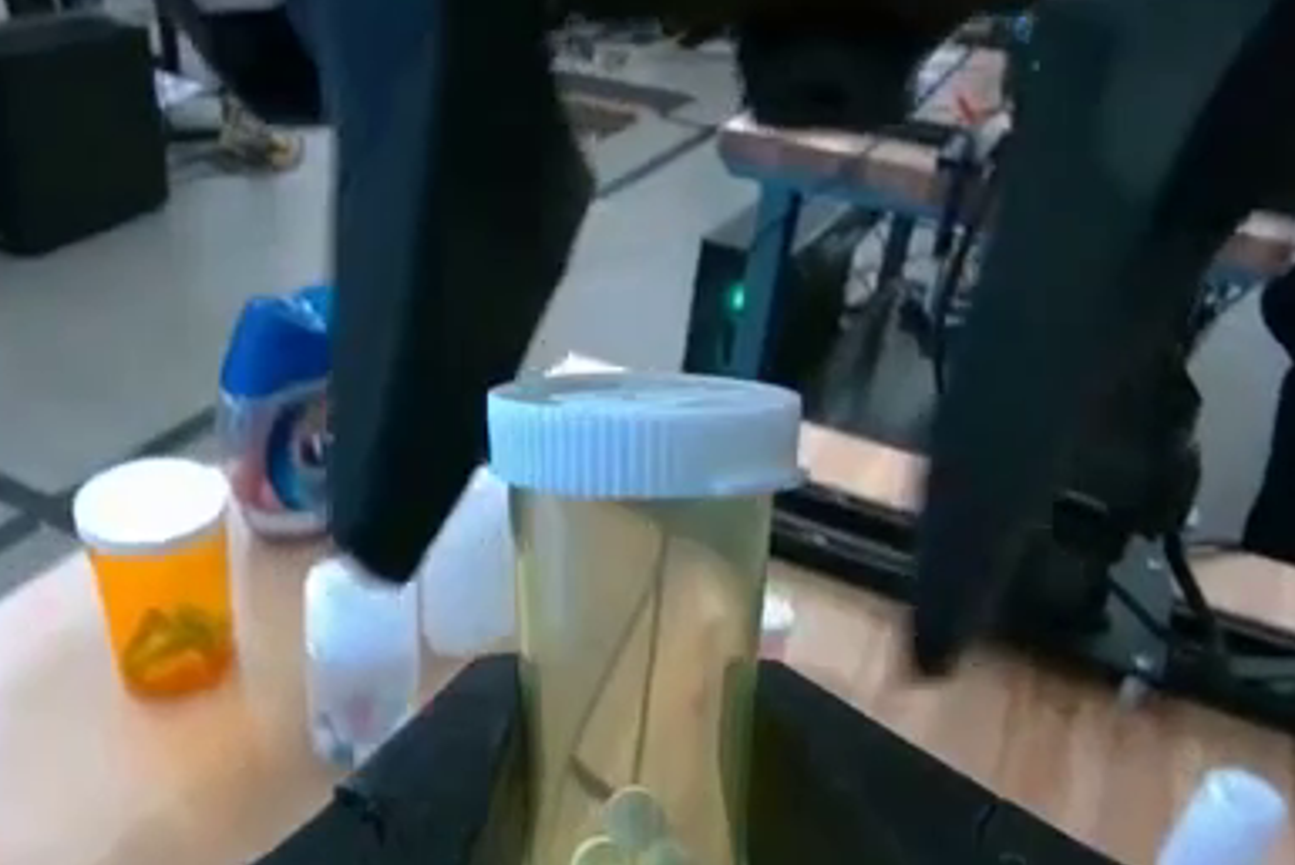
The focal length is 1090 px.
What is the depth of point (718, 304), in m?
2.180
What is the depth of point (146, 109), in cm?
324.4
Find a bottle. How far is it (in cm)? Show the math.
Location: (277, 368)
Edge pixels: (274, 297), (274, 536)
Size in the image = 536 - 297 = 239 px
Real size: about 9.0 cm
Depth = focal length * real size / size in the image = 1090 * 9.0 / 239 = 41.0 cm
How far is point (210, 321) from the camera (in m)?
2.828
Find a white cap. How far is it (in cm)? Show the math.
Location: (603, 432)
Edge pixels: (492, 435), (795, 435)
Size in the image = 795 - 492 = 303 px
Real size: about 2.6 cm
Depth = focal length * real size / size in the image = 1090 * 2.6 / 303 = 9.4 cm
